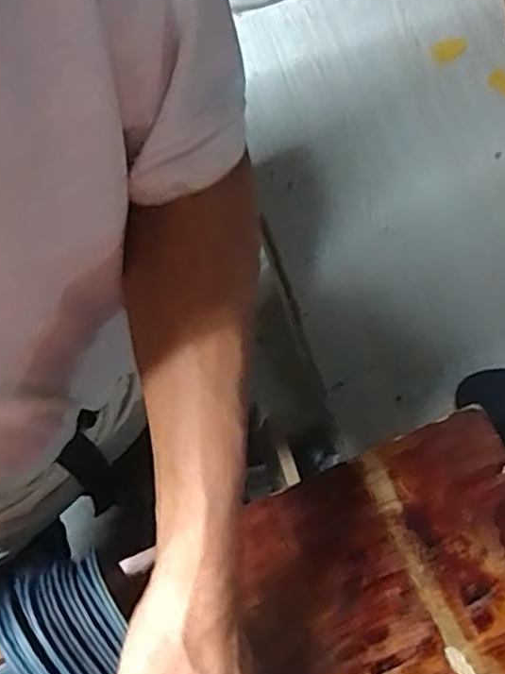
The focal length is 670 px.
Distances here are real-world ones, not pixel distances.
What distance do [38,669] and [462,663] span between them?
1.076 ft

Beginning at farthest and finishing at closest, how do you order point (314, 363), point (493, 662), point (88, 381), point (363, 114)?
1. point (363, 114)
2. point (314, 363)
3. point (493, 662)
4. point (88, 381)

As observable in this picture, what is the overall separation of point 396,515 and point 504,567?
0.305 feet

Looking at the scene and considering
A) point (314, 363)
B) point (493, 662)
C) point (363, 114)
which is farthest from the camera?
point (363, 114)

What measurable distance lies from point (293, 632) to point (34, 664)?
0.223 m

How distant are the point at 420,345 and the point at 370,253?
12.1 centimetres

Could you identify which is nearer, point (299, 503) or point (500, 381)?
point (299, 503)

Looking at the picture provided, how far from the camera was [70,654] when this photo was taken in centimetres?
36.9

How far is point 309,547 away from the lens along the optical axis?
1.777 feet

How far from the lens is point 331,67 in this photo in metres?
0.874

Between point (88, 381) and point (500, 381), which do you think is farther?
point (500, 381)

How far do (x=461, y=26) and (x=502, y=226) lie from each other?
28.5 cm

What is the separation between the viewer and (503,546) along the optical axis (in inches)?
21.51

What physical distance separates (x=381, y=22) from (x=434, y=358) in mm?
465

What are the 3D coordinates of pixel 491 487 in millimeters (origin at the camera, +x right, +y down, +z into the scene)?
(199, 126, 562)

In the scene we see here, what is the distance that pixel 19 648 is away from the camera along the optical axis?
0.366m

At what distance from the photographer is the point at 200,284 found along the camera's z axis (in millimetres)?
374

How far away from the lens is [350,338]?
755 mm

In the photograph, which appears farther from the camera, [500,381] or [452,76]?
[452,76]

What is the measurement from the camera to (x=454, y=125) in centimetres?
85.1

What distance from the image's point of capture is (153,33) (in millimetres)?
308

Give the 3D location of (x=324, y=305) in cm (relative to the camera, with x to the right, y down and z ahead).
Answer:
(8.0, -3.4, 76.4)

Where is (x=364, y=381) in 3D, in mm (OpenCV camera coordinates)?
(122, 50, 740)
